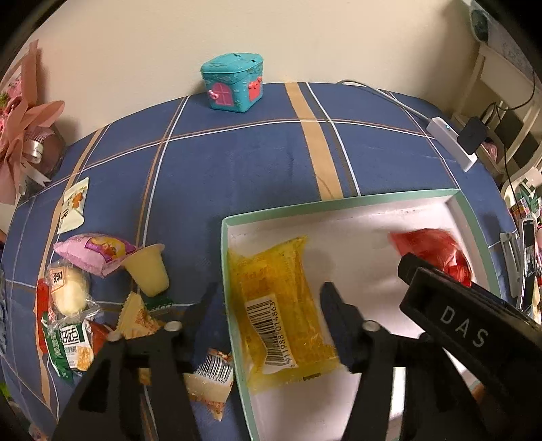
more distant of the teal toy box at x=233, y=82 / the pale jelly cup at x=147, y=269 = teal toy box
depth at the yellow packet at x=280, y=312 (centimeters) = 11.5
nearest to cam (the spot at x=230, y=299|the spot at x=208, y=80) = spot at x=230, y=299
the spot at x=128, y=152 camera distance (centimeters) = 25.3
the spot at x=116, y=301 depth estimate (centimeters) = 16.1
